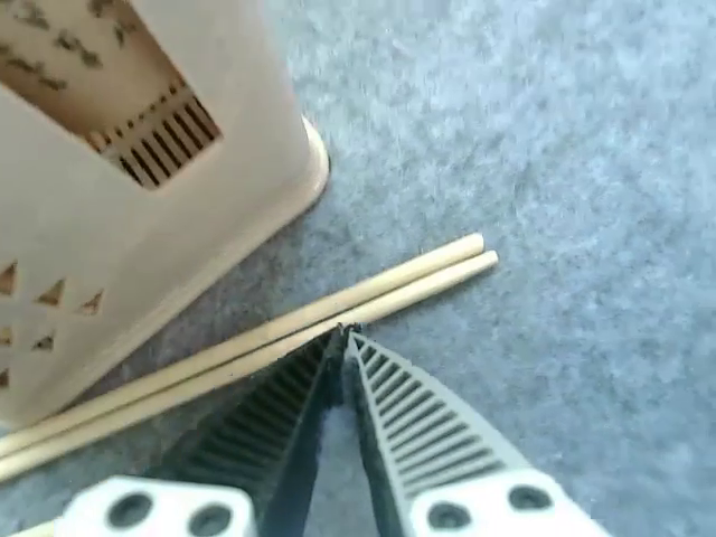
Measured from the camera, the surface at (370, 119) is 18.2 centimeters away.
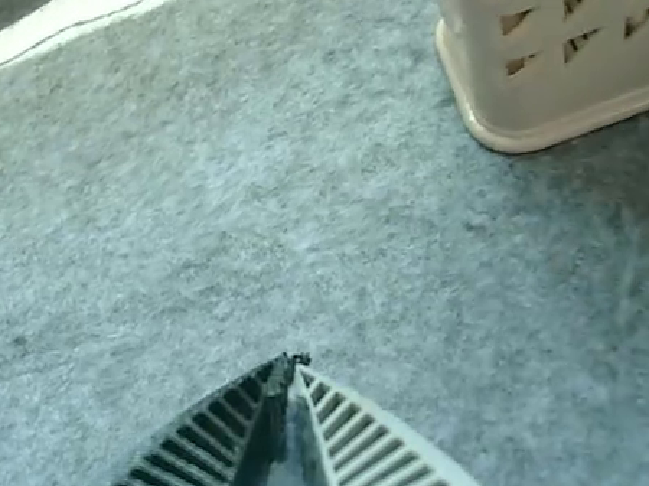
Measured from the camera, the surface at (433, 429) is 17.1 centimeters away.
